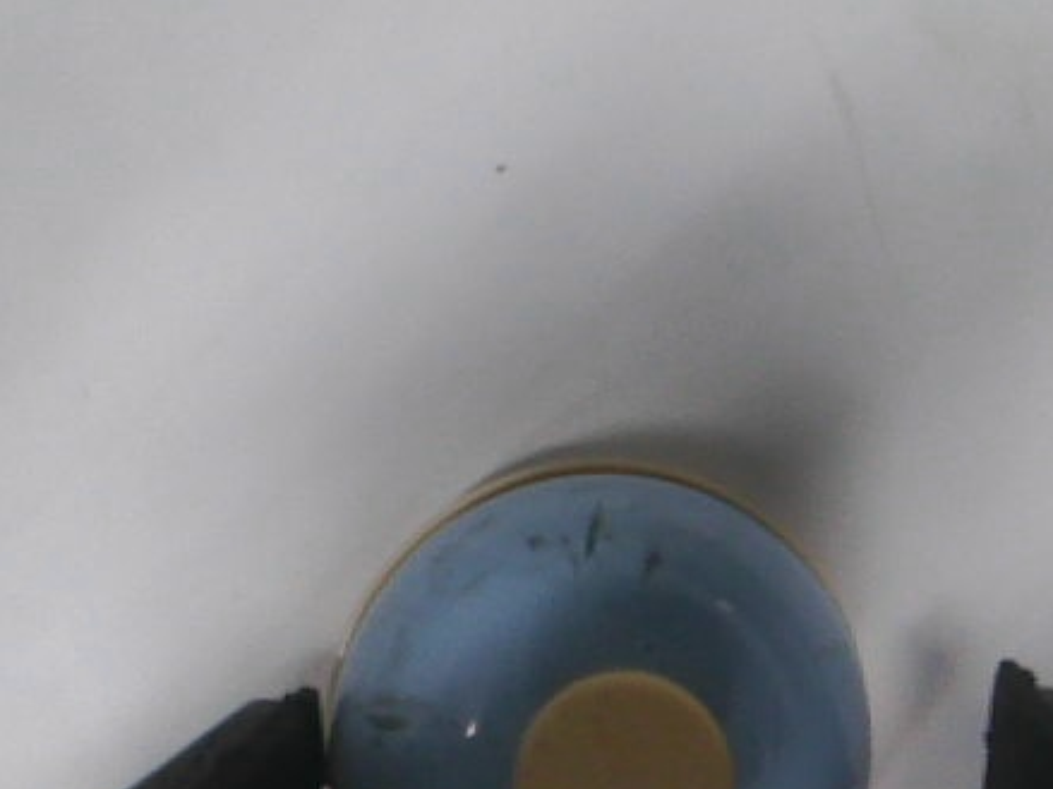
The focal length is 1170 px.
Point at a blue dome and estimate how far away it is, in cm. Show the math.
Location: (557, 581)
Endpoints: (332, 749), (867, 749)
Size in pixels = 867 − 332 = 535 px
Physical size ≈ 5.5 cm
Depth = focal length × physical size / size in pixels = 1170 × 5.5 / 535 = 12.0 cm
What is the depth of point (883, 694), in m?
0.155
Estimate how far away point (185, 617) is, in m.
0.149
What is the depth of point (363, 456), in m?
0.152
